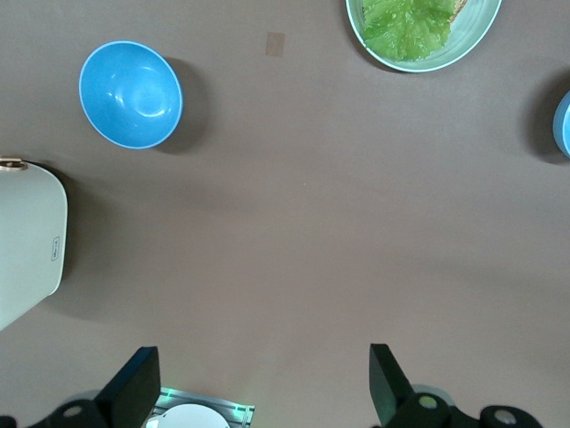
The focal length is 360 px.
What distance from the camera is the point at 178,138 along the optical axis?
537 mm

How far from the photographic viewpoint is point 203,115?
0.525 metres

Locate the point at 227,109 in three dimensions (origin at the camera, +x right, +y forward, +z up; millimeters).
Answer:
(-84, 520, 152)

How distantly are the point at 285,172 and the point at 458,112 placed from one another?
26.6cm

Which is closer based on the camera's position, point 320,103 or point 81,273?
point 320,103

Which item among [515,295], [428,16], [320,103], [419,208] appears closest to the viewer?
[428,16]

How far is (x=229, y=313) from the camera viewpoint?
0.632 meters

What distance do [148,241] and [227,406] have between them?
0.372 meters

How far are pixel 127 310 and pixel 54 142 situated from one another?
30.6 centimetres

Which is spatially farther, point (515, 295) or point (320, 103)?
point (515, 295)

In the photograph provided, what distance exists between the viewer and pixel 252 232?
57.9 centimetres

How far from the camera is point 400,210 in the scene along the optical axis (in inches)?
21.95

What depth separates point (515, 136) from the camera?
514mm

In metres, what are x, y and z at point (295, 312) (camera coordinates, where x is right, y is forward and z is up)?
(0.019, 0.625, -0.175)

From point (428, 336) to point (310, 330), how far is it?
21.3 cm

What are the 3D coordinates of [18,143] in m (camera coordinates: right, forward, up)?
(-0.411, 0.549, 0.109)

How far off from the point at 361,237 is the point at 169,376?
0.458 meters

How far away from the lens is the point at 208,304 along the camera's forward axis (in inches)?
24.69

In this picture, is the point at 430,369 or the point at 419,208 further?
the point at 430,369

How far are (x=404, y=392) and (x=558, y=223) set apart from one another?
1.949 feet

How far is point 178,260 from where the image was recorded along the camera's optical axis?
60.2cm

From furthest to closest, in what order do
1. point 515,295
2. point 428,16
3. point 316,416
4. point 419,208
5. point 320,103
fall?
point 316,416 → point 515,295 → point 419,208 → point 320,103 → point 428,16

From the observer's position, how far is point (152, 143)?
0.486m
